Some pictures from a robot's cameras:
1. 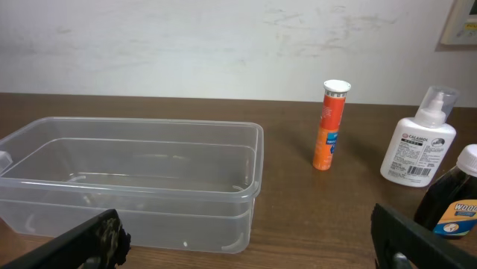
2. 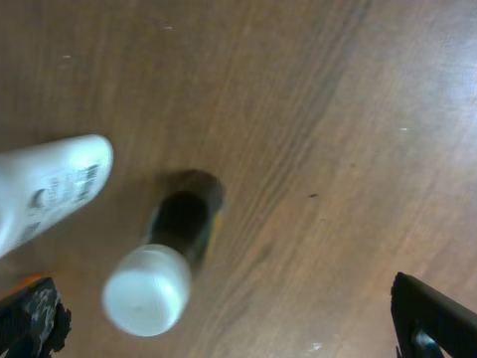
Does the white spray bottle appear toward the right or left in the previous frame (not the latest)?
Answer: right
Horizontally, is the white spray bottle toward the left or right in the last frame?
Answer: left
